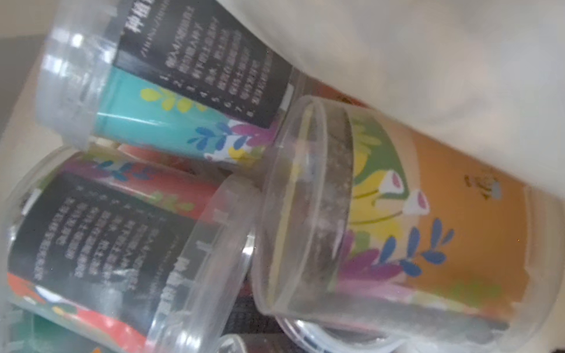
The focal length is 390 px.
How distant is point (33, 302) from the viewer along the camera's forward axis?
0.150m

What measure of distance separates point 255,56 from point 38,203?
8.4cm

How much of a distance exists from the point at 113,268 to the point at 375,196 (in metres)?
0.090

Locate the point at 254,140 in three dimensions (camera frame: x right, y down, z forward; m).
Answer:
(-0.009, -0.013, 0.147)

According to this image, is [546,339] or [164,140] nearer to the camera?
[546,339]

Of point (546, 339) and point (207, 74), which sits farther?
point (207, 74)

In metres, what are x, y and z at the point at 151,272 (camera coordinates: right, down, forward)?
(-0.039, 0.027, 0.134)

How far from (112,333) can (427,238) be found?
10.4 cm

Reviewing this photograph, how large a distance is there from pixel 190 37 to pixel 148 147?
0.042 meters

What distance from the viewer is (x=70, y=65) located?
0.138 m

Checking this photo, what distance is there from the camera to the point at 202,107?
141mm

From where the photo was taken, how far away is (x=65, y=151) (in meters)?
0.165

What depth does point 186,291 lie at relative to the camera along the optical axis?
13.1 centimetres

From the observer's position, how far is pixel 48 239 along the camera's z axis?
14.3 centimetres

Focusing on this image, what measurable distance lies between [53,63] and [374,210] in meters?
0.113

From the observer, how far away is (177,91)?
0.139 metres

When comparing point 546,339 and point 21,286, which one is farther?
point 21,286

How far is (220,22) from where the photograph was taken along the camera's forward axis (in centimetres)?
13.7

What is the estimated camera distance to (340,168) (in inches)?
3.51

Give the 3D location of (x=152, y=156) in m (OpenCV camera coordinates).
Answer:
(-0.047, -0.008, 0.160)
